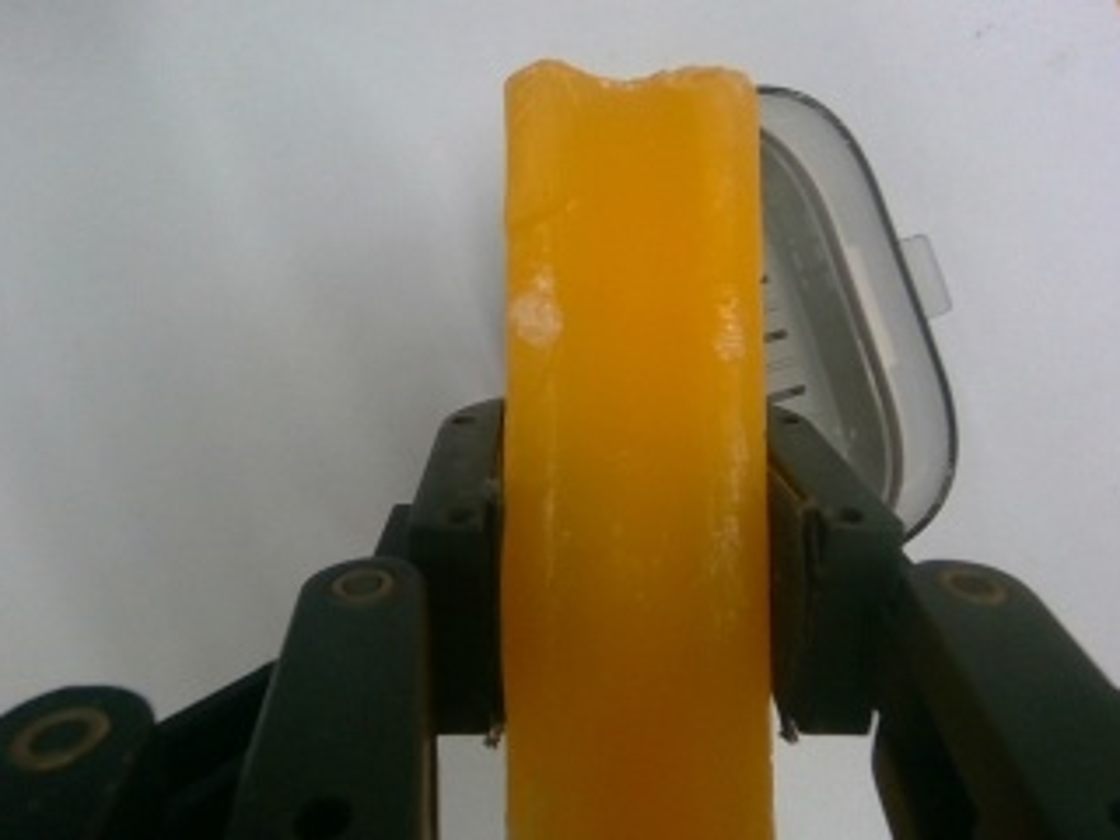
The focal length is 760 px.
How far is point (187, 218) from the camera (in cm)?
22.3
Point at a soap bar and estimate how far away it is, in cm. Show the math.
Location: (635, 446)
Edges: (505, 454), (764, 449)
Span in pixels = √((764 - 505)² + (454 - 449)²) = 259 px
Physical span ≈ 2.9 cm
Distance = focal length · physical span / span in pixels = 760 · 2.9 / 259 = 8.5 cm
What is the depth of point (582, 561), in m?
0.084
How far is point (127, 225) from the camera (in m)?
0.221
